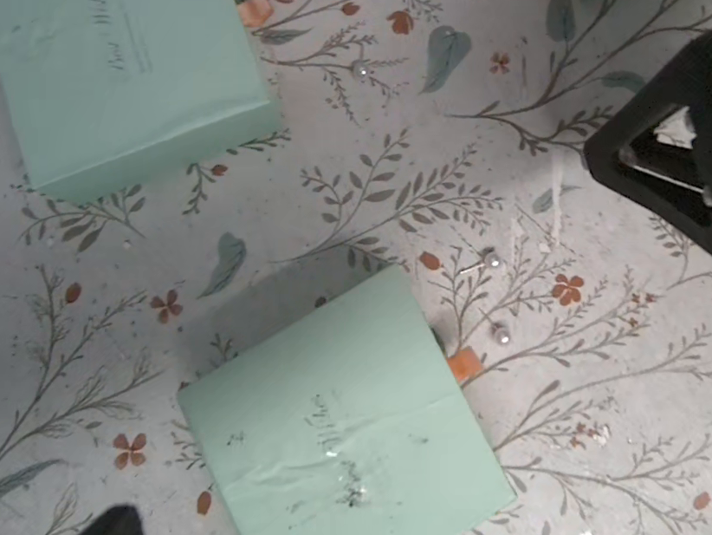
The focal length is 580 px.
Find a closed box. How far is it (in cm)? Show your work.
Position in the image: (341, 459)
Opposite edges: (228, 514), (464, 397)
Size in pixels = sqrt((464 - 228)^2 + (514 - 397)^2) = 263 px
Physical size ≈ 9.0 cm
Depth = focal length * physical size / size in pixels = 580 * 9.0 / 263 = 19.8 cm
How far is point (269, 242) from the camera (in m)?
0.251
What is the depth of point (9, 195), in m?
0.246
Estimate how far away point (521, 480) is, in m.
0.244
